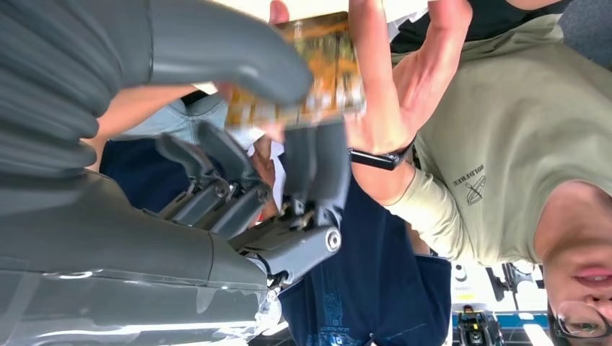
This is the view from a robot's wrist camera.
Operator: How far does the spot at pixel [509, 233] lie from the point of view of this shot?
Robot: Around 0.472 meters.
